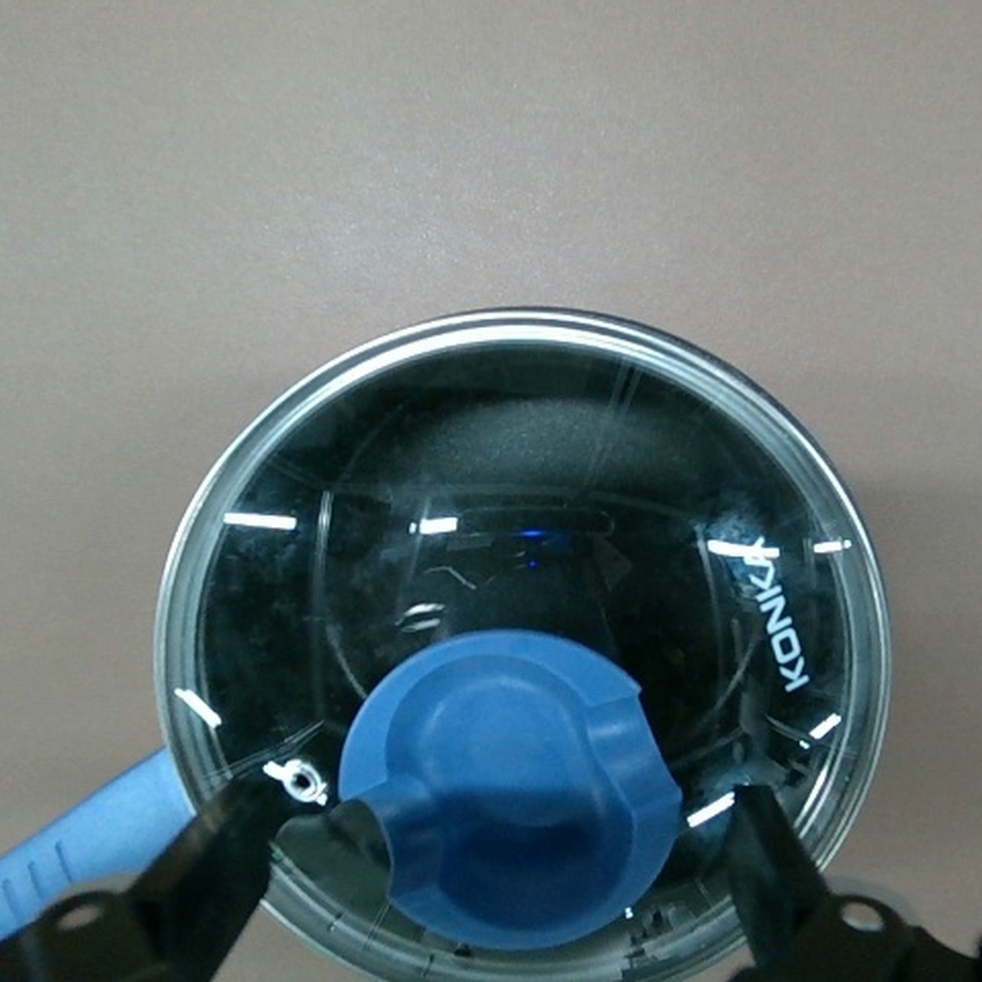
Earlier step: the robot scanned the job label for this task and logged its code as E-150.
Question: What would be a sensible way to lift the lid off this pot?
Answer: Grip its knob and lift straight up

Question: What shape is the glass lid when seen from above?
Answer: Round, like a circle

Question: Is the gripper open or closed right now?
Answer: Open

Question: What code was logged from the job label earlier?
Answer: The logged job label code was E-150.

